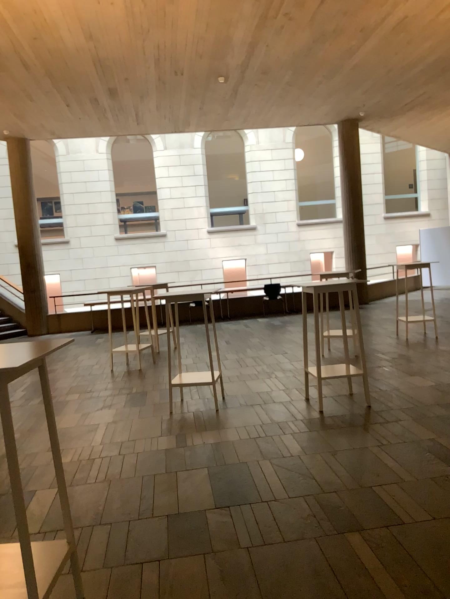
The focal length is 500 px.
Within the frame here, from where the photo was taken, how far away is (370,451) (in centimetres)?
359

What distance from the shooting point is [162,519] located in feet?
9.47

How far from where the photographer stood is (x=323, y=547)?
2490 millimetres

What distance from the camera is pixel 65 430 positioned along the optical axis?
4582 mm

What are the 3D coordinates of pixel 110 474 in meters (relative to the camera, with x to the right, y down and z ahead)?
(-0.82, 1.26, 3.57)

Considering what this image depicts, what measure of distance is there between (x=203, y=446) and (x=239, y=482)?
0.71m

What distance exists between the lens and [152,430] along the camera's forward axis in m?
4.45

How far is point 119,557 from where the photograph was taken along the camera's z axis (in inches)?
100

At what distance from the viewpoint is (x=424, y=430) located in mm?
3883

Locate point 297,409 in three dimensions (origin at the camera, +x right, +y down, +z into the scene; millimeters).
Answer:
(668, 1042, 4668)

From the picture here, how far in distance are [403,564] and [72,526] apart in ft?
5.83

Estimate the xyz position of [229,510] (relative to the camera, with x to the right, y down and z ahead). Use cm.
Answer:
(2, 124, 293)

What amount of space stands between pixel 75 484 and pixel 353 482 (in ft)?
6.15

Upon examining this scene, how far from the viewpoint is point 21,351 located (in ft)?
6.33

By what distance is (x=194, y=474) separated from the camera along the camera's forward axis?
3451mm
